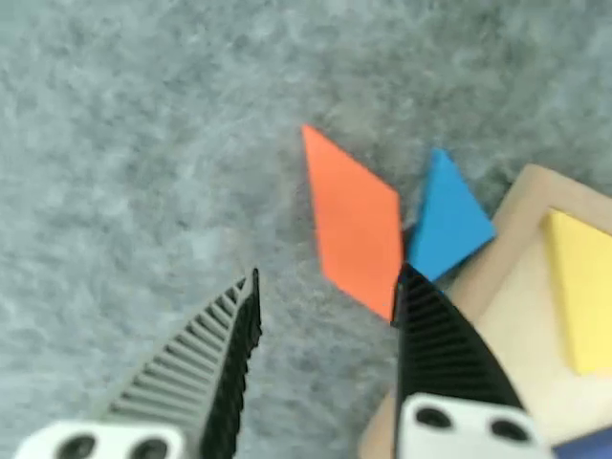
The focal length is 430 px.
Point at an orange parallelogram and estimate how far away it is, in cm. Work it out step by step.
Pixel: (356, 206)
Opposite edges: (317, 227), (399, 216)
Apparent size = √((399 − 317)² + (227 − 216)²) = 83 px
Real size ≈ 2.6 cm
Depth = focal length × real size / apparent size = 430 × 2.6 / 83 = 13.5 cm
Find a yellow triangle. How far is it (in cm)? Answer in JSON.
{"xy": [579, 248], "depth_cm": 14.2}
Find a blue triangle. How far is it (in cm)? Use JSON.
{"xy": [453, 227], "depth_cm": 13.6}
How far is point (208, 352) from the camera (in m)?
0.09
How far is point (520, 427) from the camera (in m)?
0.07
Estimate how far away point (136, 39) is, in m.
0.12
